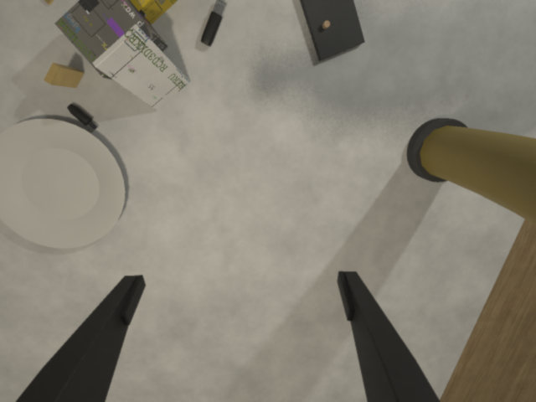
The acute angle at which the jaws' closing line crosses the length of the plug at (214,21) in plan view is 64 degrees.
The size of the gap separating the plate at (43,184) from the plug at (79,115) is 0.8 cm.
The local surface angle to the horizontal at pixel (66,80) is 90 degrees.
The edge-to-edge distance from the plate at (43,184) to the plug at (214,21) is 17.7 cm.
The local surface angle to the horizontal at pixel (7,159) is 18 degrees.
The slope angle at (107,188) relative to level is 21 degrees.
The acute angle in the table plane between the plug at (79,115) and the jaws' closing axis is 45 degrees.
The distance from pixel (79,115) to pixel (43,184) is 11.0 cm.
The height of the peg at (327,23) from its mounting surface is 0.9 cm.
